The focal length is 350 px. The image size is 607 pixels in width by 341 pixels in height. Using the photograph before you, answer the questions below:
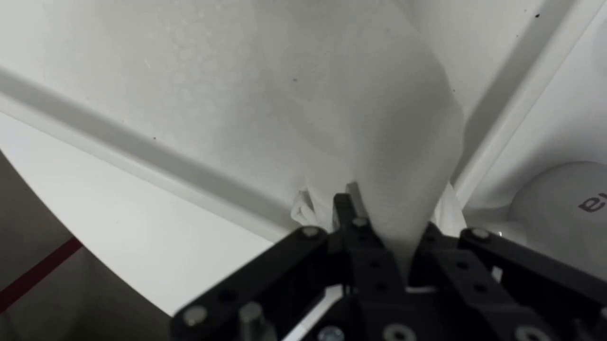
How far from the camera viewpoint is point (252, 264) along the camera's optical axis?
0.339 feet

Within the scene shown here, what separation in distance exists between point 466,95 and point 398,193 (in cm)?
12.6

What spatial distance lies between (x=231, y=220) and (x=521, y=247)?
189mm

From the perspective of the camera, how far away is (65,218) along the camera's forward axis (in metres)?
0.271

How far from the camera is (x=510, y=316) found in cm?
7.8

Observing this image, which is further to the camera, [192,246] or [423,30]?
[192,246]

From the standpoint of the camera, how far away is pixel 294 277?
10.3 cm

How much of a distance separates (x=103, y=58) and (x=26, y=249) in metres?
1.416

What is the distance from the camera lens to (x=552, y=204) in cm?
19.9

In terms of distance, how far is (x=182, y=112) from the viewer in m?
0.237

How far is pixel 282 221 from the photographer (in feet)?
0.833

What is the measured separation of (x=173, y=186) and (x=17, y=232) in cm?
139.3

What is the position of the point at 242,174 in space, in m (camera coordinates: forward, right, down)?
(0.248, -0.044, 0.002)

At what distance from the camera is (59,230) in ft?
4.010

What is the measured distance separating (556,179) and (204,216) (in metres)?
0.234

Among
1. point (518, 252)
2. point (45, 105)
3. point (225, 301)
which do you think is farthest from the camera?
point (45, 105)

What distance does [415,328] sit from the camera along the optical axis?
0.240ft

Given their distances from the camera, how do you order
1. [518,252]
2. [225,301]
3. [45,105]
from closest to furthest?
[225,301]
[518,252]
[45,105]

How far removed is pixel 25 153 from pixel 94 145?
64 millimetres

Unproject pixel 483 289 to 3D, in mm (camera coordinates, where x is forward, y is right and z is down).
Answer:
(90, 46, 30)

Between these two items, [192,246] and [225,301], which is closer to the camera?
[225,301]

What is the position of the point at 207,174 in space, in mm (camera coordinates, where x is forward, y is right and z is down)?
(249, -69, 2)

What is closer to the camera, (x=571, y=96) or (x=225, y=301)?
(x=225, y=301)
